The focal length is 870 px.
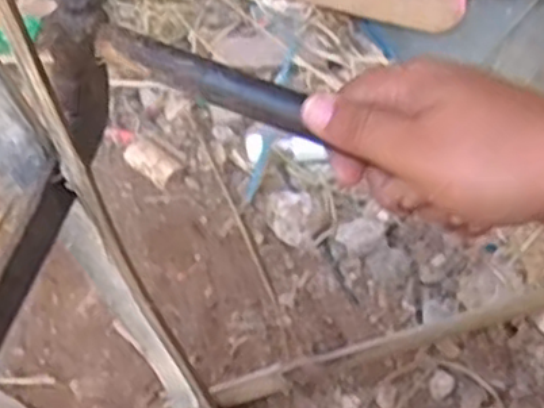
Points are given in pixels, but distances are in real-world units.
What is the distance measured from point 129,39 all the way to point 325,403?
1.660ft

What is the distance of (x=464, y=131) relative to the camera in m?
0.338

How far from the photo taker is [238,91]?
397 millimetres

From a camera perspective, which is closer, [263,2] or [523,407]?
[523,407]

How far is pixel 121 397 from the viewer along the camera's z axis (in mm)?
858

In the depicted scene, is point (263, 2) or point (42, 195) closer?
point (42, 195)

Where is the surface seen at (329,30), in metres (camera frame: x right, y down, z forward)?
(0.070, -0.212, 1.048)

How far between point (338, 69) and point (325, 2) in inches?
3.53

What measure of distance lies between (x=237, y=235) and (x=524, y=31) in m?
0.370

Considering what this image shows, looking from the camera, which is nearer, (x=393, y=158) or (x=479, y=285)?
(x=393, y=158)

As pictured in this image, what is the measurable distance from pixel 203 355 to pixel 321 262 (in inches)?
6.02

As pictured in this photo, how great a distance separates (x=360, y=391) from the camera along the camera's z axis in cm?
82.1

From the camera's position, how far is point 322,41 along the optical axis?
104.0 cm

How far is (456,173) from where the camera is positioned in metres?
0.344

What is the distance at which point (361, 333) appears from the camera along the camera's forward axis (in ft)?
2.839

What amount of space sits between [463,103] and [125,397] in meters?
0.604

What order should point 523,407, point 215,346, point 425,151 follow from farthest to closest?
point 215,346, point 523,407, point 425,151

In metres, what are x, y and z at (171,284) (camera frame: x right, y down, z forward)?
(-0.106, 0.085, 0.924)

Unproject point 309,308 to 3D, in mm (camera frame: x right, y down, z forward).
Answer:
(38, 107, 889)

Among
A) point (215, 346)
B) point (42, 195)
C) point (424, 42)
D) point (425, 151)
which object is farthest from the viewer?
point (424, 42)

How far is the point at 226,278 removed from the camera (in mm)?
918

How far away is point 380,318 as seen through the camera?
870 mm

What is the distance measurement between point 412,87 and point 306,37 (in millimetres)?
698
